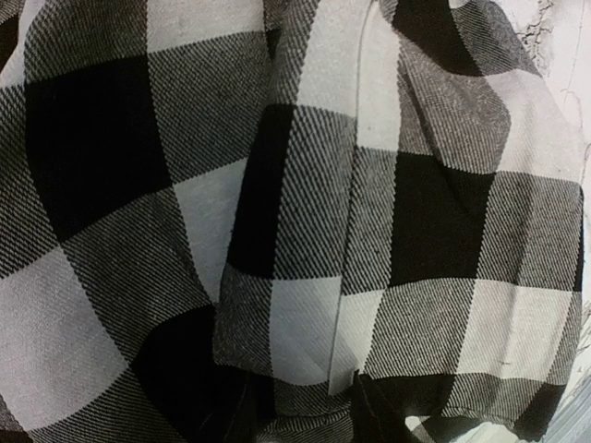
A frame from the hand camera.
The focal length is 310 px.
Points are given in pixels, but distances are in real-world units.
Please determine how far apart the spot at pixel column 336, row 257 and the spot at pixel column 444, row 359 are. Answer: 0.060 meters
distance camera the spot at pixel column 336, row 257 Answer: 0.084 meters
how far away is the spot at pixel column 237, row 97 from the camera in this shot Answer: 0.087 meters
